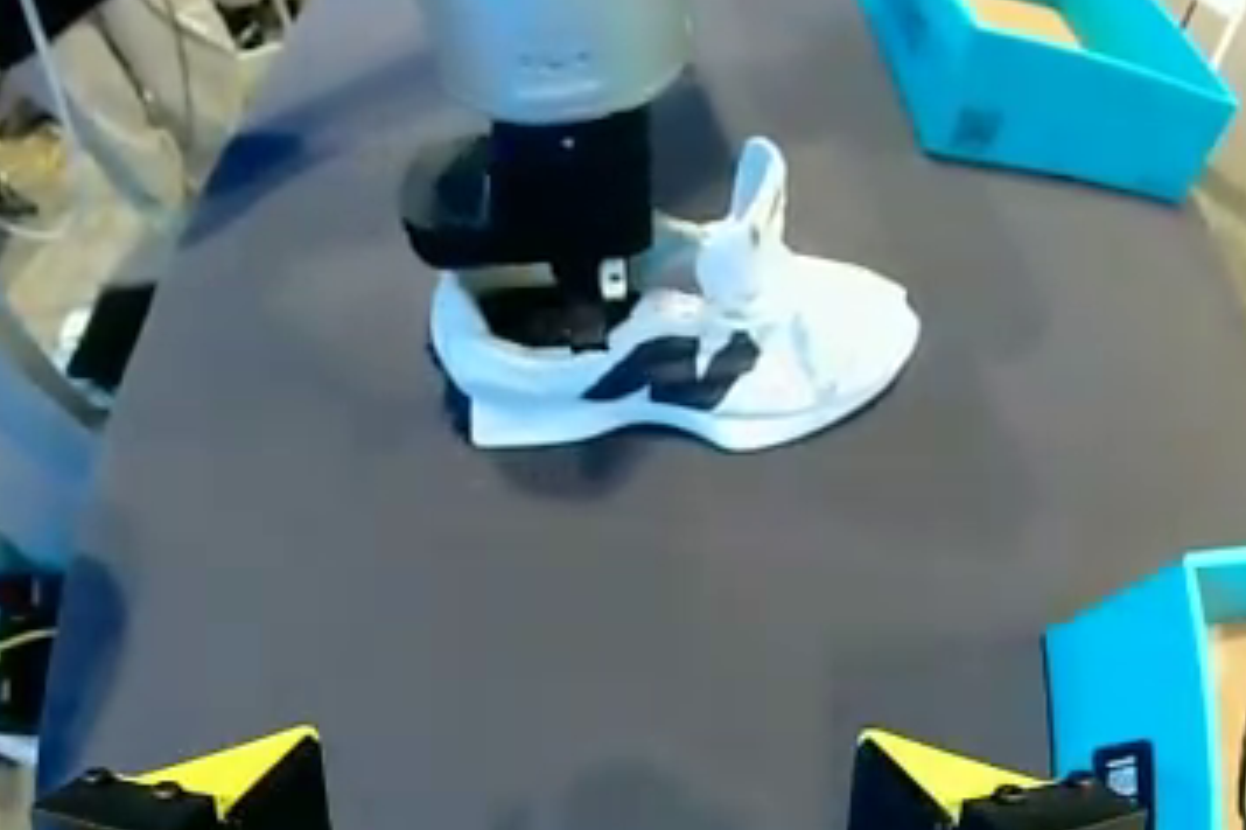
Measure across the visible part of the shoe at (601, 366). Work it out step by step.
Real size: about 24.7 cm
Edges: (471, 423), (840, 262)
Apparent size = sqrt((840 - 471)^2 + (423 - 262)^2) = 403 px
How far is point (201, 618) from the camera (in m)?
0.410
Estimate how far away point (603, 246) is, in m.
0.306
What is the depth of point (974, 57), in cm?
44.6
